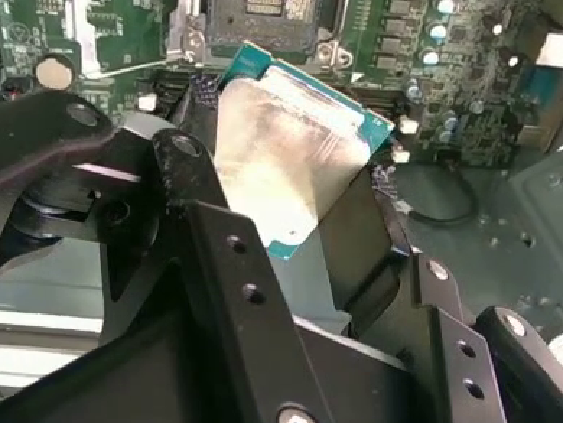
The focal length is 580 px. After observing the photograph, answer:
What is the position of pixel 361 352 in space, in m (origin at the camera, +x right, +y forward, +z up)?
(0.012, 0.091, -0.022)

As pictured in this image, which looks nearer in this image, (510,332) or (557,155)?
(510,332)

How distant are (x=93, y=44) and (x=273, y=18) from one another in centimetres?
9.4

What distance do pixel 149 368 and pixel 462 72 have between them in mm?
294

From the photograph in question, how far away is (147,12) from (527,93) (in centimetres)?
21.5

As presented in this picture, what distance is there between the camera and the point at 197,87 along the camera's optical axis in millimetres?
136

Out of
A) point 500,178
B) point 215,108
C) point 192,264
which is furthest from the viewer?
point 500,178

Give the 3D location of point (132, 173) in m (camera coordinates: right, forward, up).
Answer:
(-0.028, 0.105, 0.007)

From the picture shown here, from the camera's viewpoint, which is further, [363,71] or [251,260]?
[363,71]

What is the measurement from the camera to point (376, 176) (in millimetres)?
149

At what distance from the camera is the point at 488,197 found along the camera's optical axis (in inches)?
12.97

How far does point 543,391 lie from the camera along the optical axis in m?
0.102

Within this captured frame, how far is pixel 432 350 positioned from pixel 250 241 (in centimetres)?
3.3

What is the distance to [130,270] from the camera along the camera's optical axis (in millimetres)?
104

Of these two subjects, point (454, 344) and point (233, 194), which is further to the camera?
point (233, 194)

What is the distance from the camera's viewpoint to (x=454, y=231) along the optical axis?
1.032ft

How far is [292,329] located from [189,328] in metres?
0.014

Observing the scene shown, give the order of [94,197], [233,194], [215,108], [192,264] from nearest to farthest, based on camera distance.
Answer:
[192,264] < [94,197] < [215,108] < [233,194]

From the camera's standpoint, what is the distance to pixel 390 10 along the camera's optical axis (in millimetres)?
292

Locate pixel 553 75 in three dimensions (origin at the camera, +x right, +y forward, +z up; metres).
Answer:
(0.146, 0.313, 0.073)

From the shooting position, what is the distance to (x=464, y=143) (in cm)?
35.1

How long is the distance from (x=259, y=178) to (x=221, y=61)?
178 millimetres

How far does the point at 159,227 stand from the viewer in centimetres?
9.6
